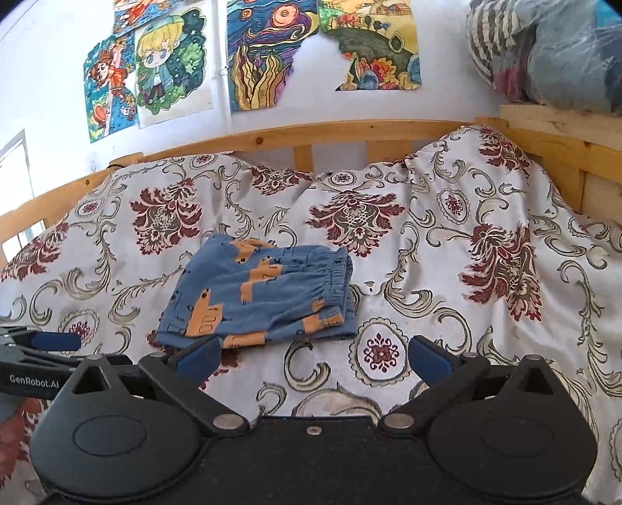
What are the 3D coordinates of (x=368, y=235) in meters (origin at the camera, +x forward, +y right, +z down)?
(0.441, 0.083, -0.048)

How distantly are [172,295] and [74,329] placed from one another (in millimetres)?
160

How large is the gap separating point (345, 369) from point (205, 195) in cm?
44.1

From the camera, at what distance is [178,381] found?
6.8 centimetres

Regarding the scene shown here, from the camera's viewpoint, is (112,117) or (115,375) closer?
(115,375)

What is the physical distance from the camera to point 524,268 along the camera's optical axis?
274 mm

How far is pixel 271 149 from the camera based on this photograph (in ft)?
2.23

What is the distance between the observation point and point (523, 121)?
1.667 feet

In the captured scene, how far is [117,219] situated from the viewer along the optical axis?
44.1 centimetres

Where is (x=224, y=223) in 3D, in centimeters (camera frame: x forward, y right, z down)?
(52.0, -17.0, -8.1)

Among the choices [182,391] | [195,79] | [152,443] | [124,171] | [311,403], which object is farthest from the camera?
[195,79]

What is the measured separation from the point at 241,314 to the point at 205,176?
381 mm

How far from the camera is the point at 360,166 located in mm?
698

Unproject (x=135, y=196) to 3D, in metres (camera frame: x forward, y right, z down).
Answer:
(0.480, -0.358, -0.140)

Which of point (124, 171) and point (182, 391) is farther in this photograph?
point (124, 171)

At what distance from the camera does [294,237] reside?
1.485ft

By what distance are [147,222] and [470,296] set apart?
1.727ft

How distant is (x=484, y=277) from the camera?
0.31m

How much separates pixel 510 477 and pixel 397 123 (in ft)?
2.44

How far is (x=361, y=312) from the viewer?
0.31 meters

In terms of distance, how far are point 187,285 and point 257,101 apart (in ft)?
1.88

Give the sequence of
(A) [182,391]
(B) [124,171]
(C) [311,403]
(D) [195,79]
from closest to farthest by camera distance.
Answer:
(A) [182,391]
(C) [311,403]
(B) [124,171]
(D) [195,79]

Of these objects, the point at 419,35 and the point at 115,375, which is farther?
the point at 419,35
